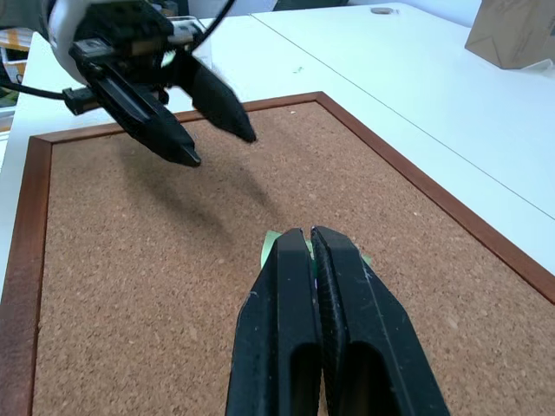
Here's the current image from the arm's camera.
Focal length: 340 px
**Question:** How far away does pixel (524, 146) sit from the point where this was shot? Roughly is fine.
**Answer:** 338 mm

**Question:** Find the distance between pixel (497, 267) and the camera. Roughly is fine.
**Answer:** 206 mm

**Question:** Pixel (464, 219) vs pixel (515, 269): is the first one farther from the camera? True or false?
**Answer:** True

**Question:** Give the depth of pixel (231, 249) relative to the camera. Roughly is fine.
**Answer:** 209 mm

